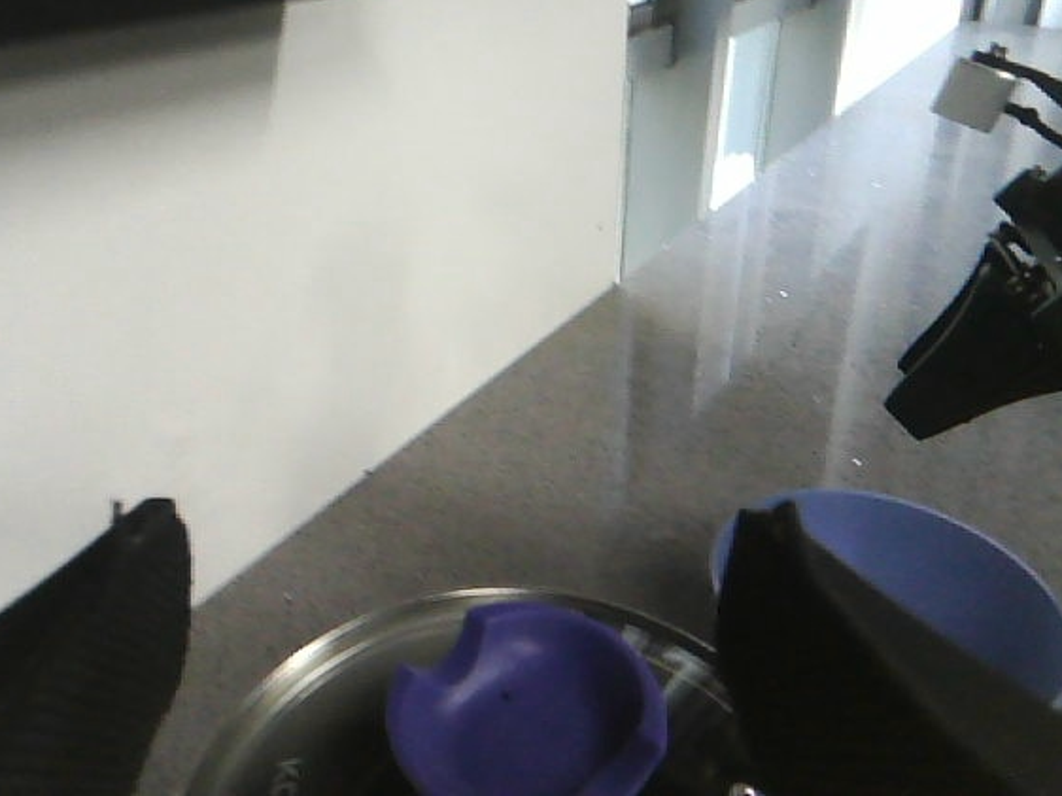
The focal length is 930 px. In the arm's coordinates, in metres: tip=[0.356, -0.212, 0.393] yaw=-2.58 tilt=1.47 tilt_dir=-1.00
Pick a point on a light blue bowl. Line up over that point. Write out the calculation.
Light blue bowl: pixel (940, 568)
Where the gripper would land: below the picture
Gap right in the picture ~ 0.225 m
Gap up in the picture ~ 0.262 m
Picture right, in the arm's axes = (cos(yaw), sin(yaw)) = (cos(-2.58), sin(-2.58)) = (-0.846, -0.533)
Picture up, in the arm's axes = (-sin(yaw), cos(yaw)) = (0.533, -0.846)
Move = gap right * picture right + gap up * picture up = 0.225 * (-0.846, -0.533) + 0.262 * (0.533, -0.846) = (-0.051, -0.342) m
Target = tip + move = (0.356, -0.212) + (-0.051, -0.342) = (0.305, -0.554) m
Distance to move = sqrt((-0.051)**2 + (-0.342)**2) = 0.346 m
Already lined up (within 0.02 m)? 0.346 >= 0.02, so no
